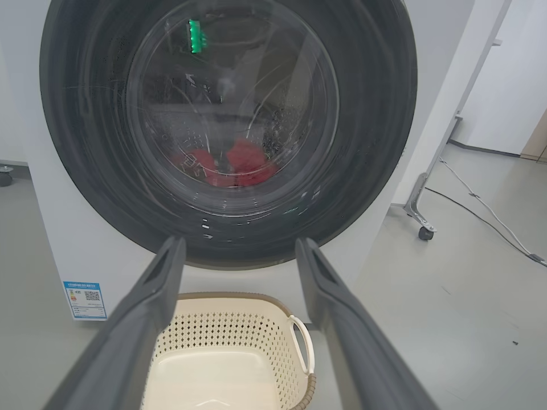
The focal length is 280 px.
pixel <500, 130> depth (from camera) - 116.5in
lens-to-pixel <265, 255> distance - 17.8in
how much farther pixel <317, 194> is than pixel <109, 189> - 2.8in
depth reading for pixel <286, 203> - 17.7in
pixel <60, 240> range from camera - 16.3in
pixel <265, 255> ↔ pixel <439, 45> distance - 14.9in
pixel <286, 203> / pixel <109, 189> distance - 10.3in
